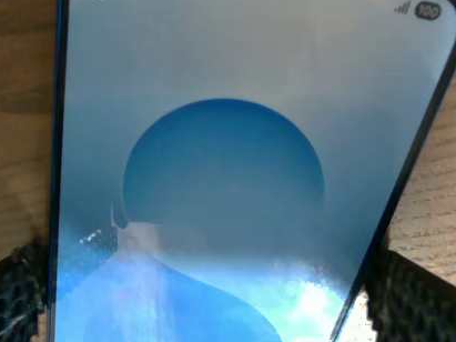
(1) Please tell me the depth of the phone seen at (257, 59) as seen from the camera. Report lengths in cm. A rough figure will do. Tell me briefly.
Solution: 7 centimetres, roughly.
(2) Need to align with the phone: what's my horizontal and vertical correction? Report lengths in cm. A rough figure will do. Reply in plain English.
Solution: Needs 1 centimetre to the right and 6 centimetres up to point at the phone.
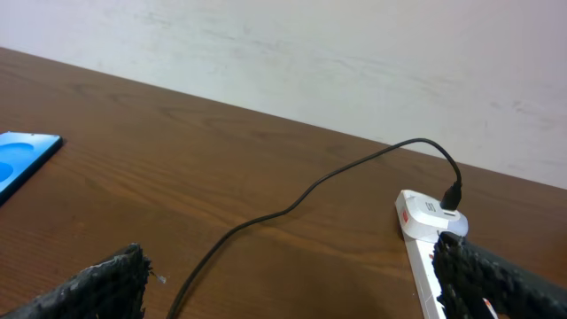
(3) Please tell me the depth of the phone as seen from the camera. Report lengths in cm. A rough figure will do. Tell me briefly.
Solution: 37 centimetres, roughly.
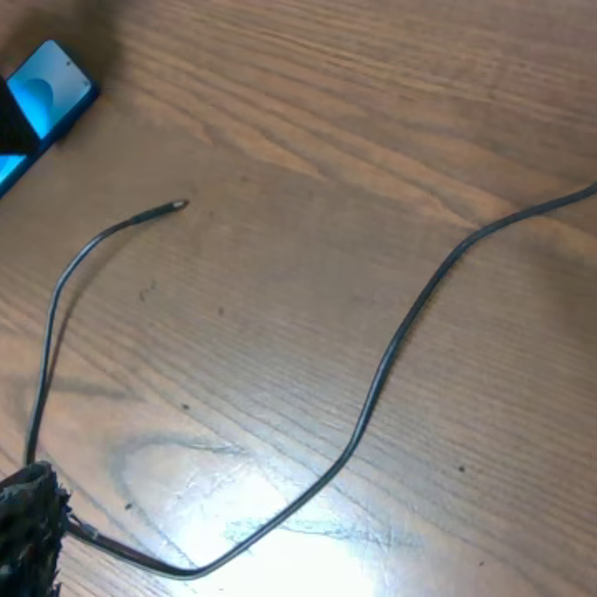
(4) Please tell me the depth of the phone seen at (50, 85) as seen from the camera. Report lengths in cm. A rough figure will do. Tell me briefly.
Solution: 41 centimetres, roughly.
